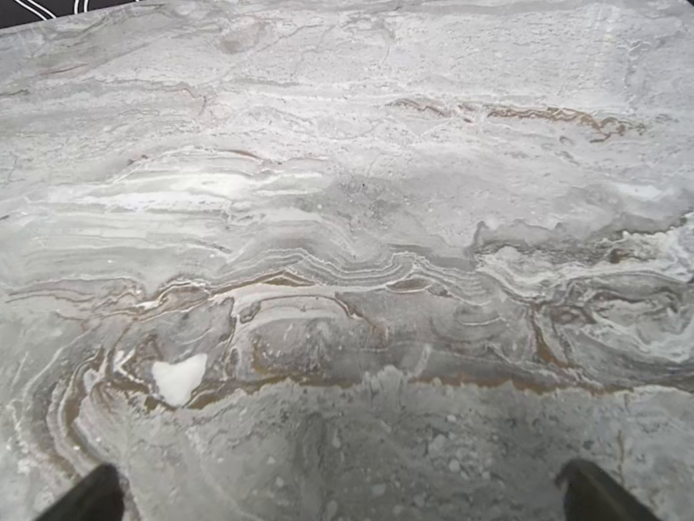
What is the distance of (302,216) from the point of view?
0.212 metres

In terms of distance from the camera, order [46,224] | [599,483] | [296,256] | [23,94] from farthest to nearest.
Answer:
[23,94] → [46,224] → [296,256] → [599,483]

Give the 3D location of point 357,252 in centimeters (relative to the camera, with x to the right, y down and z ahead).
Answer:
(0.4, -0.4, 19.7)

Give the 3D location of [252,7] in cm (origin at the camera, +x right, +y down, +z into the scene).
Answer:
(-7.3, -18.2, 33.6)

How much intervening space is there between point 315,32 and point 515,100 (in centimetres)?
14.6

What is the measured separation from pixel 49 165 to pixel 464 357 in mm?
244

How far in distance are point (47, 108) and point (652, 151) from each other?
1.148ft

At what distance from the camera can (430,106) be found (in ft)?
0.804

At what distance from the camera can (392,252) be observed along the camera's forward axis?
19.5cm

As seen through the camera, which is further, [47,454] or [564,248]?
[564,248]

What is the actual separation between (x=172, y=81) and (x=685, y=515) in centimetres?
31.6

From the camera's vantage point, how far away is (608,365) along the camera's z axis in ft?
0.518

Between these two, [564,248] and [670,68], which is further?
[670,68]

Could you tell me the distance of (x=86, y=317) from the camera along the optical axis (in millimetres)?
194

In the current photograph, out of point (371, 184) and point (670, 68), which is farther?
point (670, 68)

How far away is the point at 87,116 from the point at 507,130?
250 mm

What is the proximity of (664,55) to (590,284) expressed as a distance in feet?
0.540

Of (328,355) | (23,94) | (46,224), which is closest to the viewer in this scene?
(328,355)

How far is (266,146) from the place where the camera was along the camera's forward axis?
0.794 feet

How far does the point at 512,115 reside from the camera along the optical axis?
234mm

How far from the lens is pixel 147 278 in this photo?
202 mm

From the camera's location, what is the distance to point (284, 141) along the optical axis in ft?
0.798

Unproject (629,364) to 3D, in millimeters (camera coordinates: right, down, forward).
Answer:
(98, 33, 157)
